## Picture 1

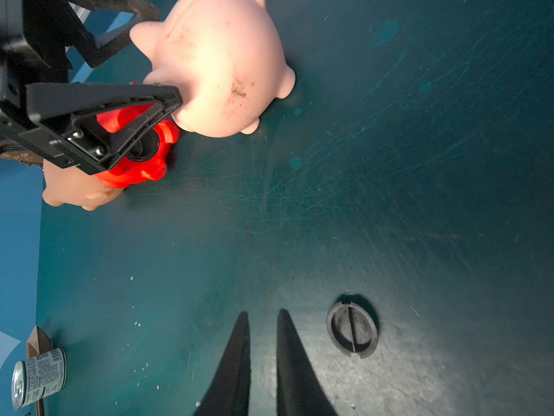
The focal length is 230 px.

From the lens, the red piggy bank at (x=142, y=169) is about 286 mm away.
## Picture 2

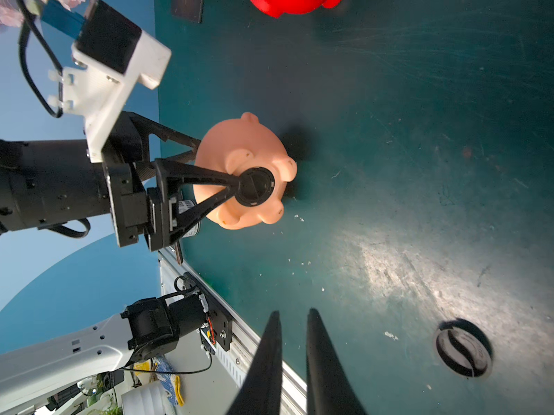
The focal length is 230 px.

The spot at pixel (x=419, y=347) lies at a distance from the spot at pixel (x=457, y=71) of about 207 mm.
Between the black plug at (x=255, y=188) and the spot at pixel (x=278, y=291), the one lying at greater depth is the spot at pixel (x=278, y=291).
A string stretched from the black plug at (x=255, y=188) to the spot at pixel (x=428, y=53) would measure 174 mm.
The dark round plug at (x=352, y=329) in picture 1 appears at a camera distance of 182 mm.
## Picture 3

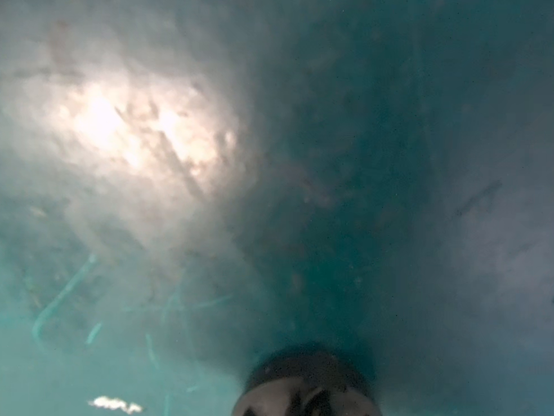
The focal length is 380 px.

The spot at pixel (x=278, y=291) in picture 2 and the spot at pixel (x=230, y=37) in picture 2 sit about 352 mm from each other.
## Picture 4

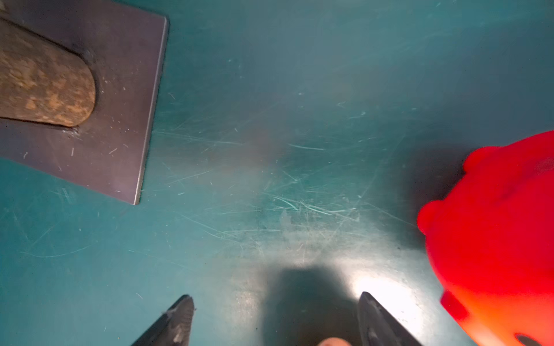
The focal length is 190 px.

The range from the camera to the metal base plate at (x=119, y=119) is 166 mm.
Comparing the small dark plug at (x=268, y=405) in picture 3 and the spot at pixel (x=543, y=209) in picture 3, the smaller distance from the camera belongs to the spot at pixel (x=543, y=209) in picture 3.
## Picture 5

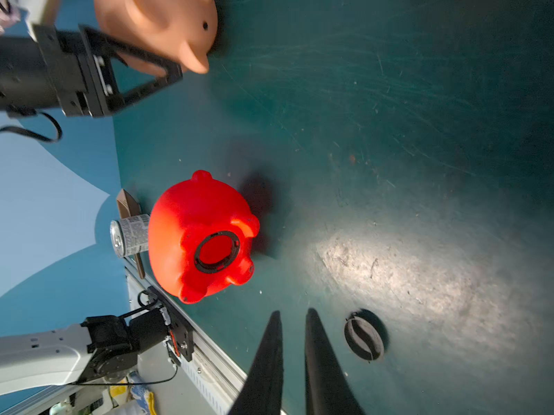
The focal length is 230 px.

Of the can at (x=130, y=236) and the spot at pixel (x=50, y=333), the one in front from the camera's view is the spot at pixel (x=50, y=333).
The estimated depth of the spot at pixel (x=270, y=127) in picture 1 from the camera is 236 mm.
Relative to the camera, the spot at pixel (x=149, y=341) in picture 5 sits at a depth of 469 mm.
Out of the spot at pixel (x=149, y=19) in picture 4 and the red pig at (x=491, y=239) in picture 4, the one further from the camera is the spot at pixel (x=149, y=19) in picture 4.
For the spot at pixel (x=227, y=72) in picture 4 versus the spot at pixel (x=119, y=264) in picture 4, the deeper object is the spot at pixel (x=119, y=264) in picture 4.
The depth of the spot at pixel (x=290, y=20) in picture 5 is 200 mm.
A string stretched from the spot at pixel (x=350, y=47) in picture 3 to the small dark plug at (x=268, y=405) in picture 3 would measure 77 mm.
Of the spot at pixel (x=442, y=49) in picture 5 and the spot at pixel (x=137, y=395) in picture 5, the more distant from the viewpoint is the spot at pixel (x=137, y=395) in picture 5.
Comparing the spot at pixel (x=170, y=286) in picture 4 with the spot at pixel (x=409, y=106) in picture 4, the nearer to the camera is the spot at pixel (x=409, y=106) in picture 4.
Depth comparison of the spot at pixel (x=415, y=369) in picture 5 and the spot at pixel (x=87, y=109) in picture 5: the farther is the spot at pixel (x=87, y=109) in picture 5.
